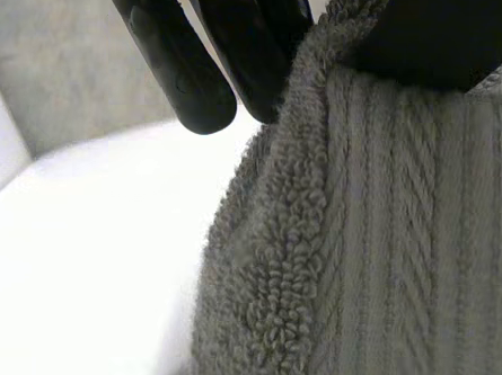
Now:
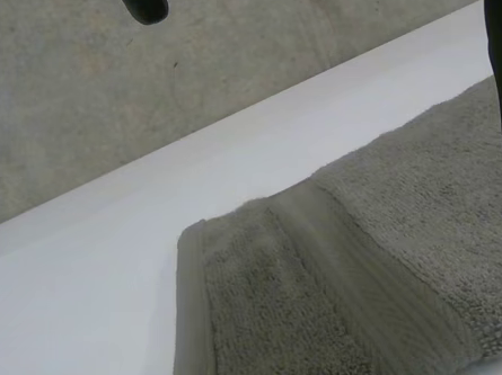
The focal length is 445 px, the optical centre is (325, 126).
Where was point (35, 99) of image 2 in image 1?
[124, 34]
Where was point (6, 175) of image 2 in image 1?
[86, 100]
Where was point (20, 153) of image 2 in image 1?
[102, 83]
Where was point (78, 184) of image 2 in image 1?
[148, 122]
